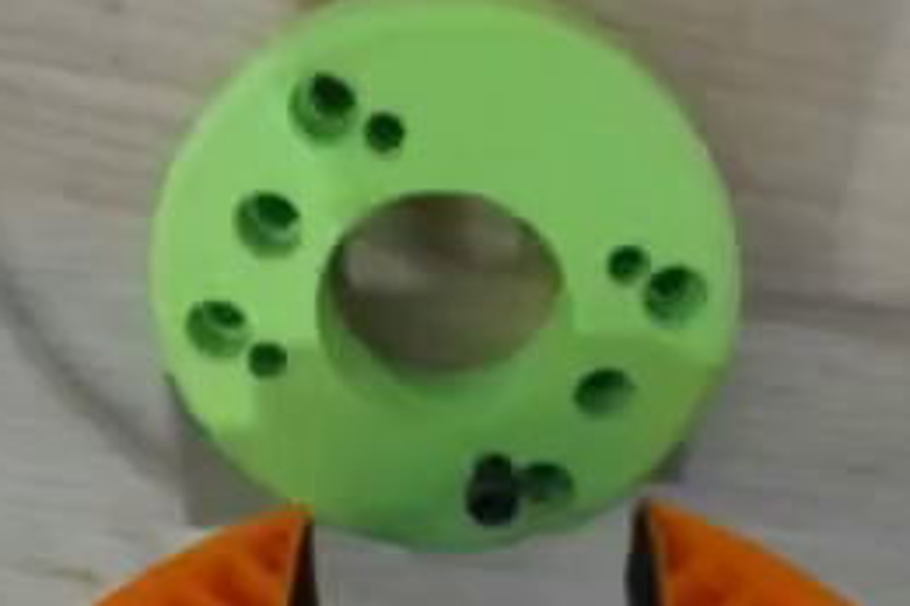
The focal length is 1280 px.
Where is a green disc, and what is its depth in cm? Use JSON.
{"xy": [439, 89], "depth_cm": 17.4}
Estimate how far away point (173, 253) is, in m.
0.19
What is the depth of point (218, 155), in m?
0.18
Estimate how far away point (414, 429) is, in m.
0.20
